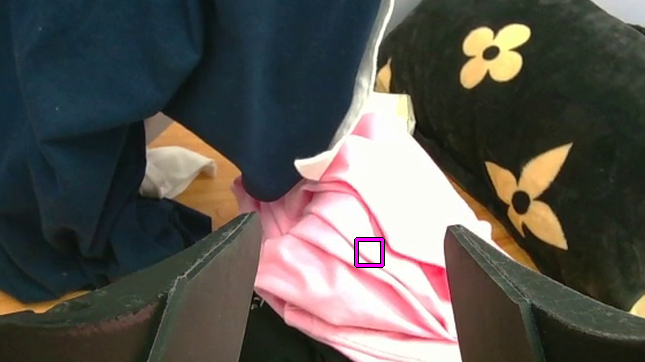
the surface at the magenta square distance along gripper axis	5cm.
